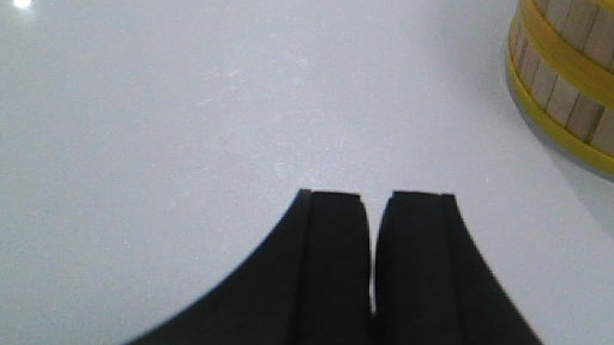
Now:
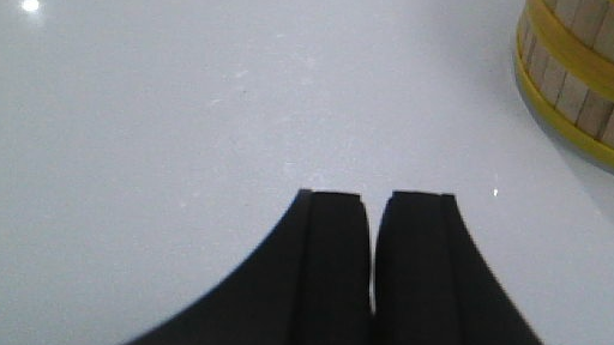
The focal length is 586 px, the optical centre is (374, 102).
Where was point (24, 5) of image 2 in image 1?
[15, 2]
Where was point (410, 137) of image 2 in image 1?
[402, 138]
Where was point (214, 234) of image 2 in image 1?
[204, 234]
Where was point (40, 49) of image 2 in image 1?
[31, 47]
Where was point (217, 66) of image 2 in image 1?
[209, 66]
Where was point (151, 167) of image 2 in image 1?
[142, 166]
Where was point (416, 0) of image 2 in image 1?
[409, 2]
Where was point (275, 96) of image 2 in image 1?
[267, 96]
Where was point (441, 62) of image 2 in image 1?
[434, 64]
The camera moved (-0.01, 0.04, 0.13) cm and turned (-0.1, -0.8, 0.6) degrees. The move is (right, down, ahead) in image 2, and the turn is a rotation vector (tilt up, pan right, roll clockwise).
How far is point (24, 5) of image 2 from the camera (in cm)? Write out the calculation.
In image 1: (15, 2)
Lens distortion: small
With the camera's turn undone = (15, 2) rotated by (0.1, 0.8, -0.6) degrees = (25, 5)
Parallax in x = 25 - 24 = 1 px, too small to triangulate
Estimated depth ≈ 49.3 cm
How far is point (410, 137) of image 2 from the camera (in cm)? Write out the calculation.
In image 1: (402, 138)
Lens distortion: small
With the camera's turn undone = (402, 138) rotated by (0.1, 0.8, -0.6) degrees = (411, 137)
Parallax in x = 411 - 410 = 1 px, too small to triangulate
Estimated depth ≈ 39.7 cm
